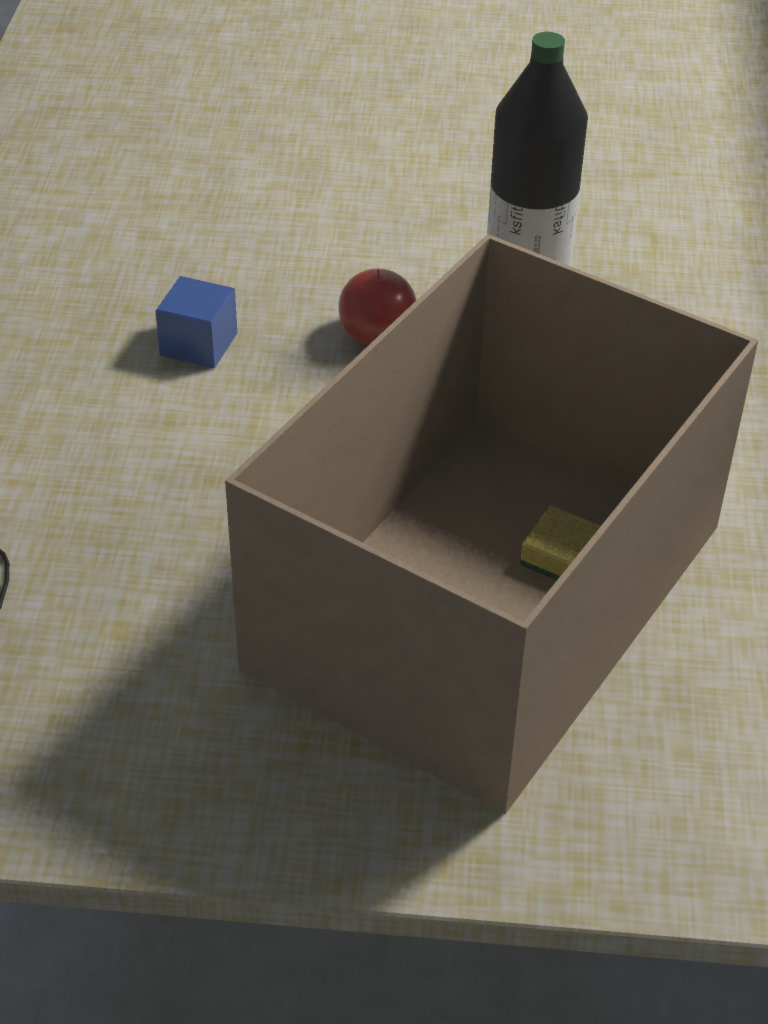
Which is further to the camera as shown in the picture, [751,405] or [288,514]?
[751,405]

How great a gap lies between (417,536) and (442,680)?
0.947ft

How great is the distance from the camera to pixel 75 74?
207.9cm

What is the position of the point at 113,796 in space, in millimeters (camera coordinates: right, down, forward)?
(-212, 223, 1318)

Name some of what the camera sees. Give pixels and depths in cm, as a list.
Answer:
- bottle [538,155]: 157.9 cm

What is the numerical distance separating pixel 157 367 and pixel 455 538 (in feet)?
1.23

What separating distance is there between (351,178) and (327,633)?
787 mm

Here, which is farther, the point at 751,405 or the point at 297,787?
the point at 751,405

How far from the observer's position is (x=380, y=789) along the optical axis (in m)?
1.33

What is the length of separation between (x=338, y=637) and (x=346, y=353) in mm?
484

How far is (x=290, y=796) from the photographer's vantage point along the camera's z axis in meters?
1.32

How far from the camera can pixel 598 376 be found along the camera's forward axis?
59.14 inches

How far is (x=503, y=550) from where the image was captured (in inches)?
59.41

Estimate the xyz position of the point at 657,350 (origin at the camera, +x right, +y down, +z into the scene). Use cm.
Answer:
(23.5, -13.9, 144.5)

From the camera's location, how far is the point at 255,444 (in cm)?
160.8

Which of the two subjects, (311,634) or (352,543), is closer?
(352,543)

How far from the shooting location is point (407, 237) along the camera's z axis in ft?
6.06

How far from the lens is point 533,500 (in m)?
1.55
